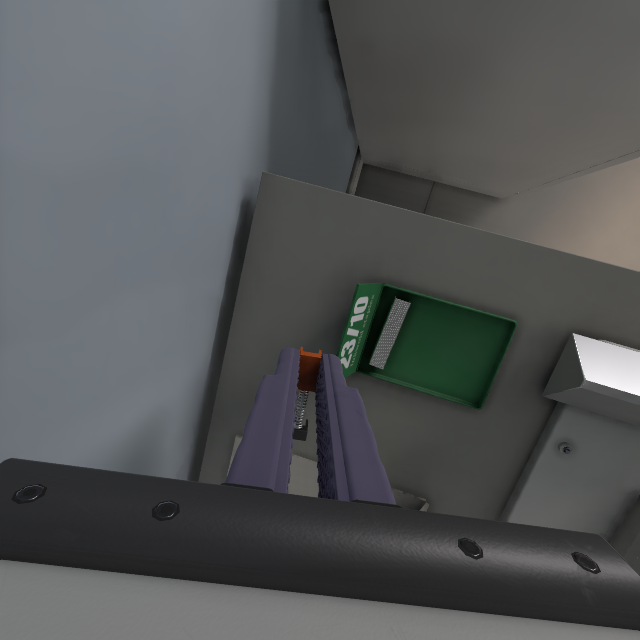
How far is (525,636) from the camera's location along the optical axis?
5.2 cm

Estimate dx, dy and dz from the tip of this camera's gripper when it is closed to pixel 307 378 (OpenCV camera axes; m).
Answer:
(0.000, 0.004, -0.004)

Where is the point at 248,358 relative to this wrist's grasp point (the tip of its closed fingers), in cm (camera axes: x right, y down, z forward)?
(-5.9, 0.6, 11.5)

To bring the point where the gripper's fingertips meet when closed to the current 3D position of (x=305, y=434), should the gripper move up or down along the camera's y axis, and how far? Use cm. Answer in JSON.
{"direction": "down", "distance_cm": 4.0}

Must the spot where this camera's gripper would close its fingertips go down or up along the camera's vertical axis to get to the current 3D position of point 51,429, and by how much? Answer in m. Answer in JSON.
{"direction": "down", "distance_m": 0.023}

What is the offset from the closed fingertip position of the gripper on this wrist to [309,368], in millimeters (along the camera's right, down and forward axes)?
(1, -2, -6)

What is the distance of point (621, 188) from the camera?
2.949ft

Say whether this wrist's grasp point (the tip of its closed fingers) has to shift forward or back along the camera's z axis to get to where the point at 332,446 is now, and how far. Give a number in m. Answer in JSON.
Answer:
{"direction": "back", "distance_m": 0.094}

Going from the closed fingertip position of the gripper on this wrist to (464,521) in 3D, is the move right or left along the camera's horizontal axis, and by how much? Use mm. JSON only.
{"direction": "right", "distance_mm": 38}

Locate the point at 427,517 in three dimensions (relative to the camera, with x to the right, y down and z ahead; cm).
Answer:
(2.3, 4.2, 7.3)

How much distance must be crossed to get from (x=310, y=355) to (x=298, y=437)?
0.053 m

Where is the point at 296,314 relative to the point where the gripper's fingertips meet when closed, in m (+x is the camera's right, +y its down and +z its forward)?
(-0.013, -0.035, 0.097)

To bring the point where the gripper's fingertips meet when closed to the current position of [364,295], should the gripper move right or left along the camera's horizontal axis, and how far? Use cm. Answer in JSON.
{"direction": "right", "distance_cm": 4.0}

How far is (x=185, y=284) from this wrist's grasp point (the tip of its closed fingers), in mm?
114

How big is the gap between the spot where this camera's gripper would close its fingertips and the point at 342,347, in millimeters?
51

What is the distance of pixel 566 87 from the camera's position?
14.05 inches

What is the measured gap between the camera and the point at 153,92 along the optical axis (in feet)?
0.542

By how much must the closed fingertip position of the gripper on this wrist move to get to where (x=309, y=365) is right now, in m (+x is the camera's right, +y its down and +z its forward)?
(0.001, -0.003, -0.006)
